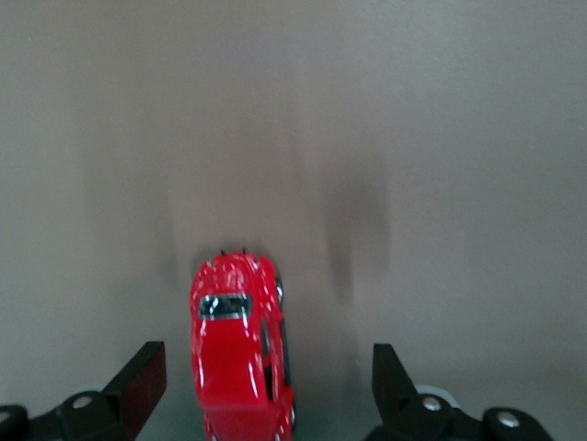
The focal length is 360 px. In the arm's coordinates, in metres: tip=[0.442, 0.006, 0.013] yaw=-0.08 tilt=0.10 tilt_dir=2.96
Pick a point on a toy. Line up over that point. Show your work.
Toy: pixel (237, 359)
Spot straight below the gripper: (272, 351)
Gap right in the image ≈ -0.012 m
Gap up in the image ≈ 0.003 m
Image right, in the arm's axes = (cos(yaw), sin(yaw)) = (cos(-0.08), sin(-0.08)) = (0.997, -0.080)
Image up, in the arm's axes = (-sin(yaw), cos(yaw)) = (0.080, 0.997)
Move = gap right · image right + gap up · image up = -0.012 · (0.997, -0.080) + 0.003 · (0.080, 0.997) = (-0.012, 0.004) m
Goal = tip + move = (0.442, 0.006) + (-0.012, 0.004) = (0.430, 0.010) m
Distance to move = √((-0.012)² + 0.004²) = 0.013 m
Lined up before moving (within 0.02 m)? 0.013 < 0.02, so yes
